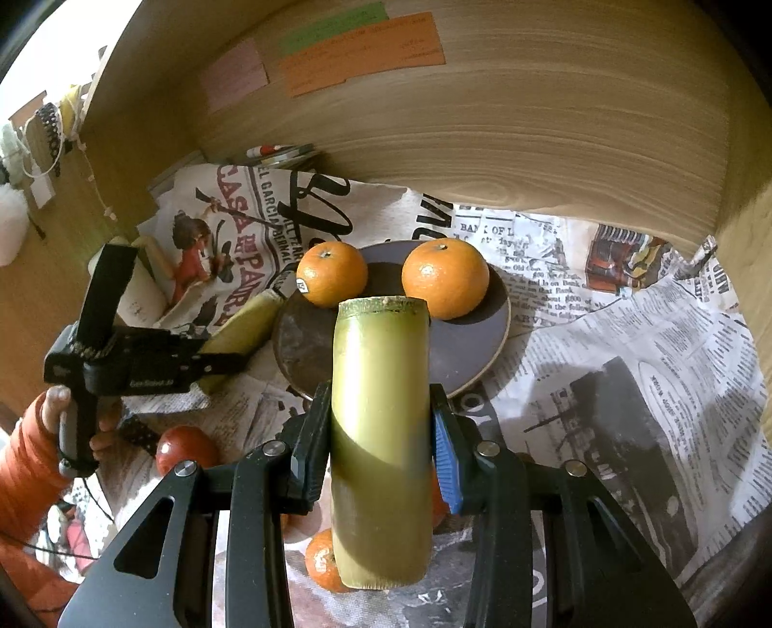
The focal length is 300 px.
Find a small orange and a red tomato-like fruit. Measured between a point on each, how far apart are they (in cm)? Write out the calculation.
Small orange: pixel (446, 273), depth ~ 20.4 cm
Red tomato-like fruit: pixel (181, 443), depth ~ 15.9 cm
Gap in the image plane ~ 21.9 cm
Depth gap = 20.4 - 15.9 = 4.5 cm
Straight-line distance = sqrt(gap in the image plane**2 + depth gap**2) = sqrt(21.9**2 + 4.5**2) = 22.4 cm
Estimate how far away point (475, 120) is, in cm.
24.4
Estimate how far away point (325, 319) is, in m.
0.264
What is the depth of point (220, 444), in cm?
19.6
